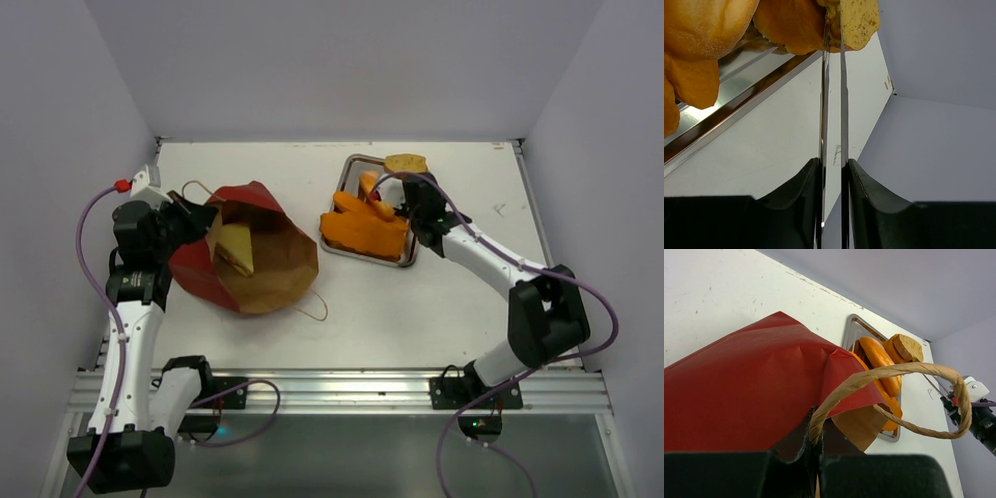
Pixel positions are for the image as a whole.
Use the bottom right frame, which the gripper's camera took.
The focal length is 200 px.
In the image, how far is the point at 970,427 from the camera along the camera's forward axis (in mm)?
415

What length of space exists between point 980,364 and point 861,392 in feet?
2.938

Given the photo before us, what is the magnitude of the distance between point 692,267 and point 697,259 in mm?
23

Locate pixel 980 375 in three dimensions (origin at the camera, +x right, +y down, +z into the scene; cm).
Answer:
(58.9, 0.1, 79.6)

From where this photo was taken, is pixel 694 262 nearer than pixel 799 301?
Yes

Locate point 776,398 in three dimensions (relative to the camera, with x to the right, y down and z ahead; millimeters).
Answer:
(-44, 18, 155)

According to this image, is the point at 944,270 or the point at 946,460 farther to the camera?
the point at 944,270

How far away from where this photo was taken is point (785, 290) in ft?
1.656

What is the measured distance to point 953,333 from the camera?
0.916 metres

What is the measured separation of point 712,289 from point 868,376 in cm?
42.8

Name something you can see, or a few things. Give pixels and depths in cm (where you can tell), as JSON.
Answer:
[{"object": "red paper", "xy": [742, 389], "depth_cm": 15.9}, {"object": "cord handle", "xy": [913, 369]}]

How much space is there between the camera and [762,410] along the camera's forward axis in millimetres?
153

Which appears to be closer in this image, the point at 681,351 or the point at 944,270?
the point at 681,351

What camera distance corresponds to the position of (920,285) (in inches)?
25.67

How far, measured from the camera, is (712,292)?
39.1cm

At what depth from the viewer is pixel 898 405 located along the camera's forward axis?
55.4 centimetres

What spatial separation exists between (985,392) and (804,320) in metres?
0.427

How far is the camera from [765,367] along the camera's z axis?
0.535 ft
